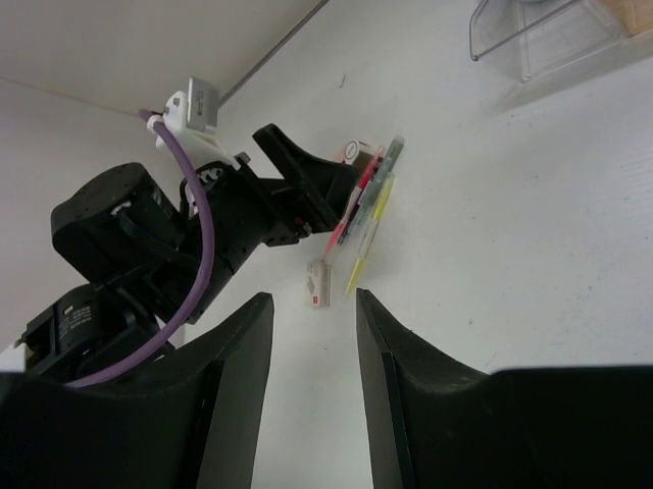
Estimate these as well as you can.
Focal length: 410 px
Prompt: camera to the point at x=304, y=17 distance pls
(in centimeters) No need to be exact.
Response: 63 cm

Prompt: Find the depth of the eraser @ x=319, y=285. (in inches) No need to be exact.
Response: 19 in

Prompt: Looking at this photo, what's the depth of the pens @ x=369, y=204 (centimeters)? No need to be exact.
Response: 45 cm

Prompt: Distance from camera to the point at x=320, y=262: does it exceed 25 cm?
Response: Yes

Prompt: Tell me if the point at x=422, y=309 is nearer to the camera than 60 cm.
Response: Yes

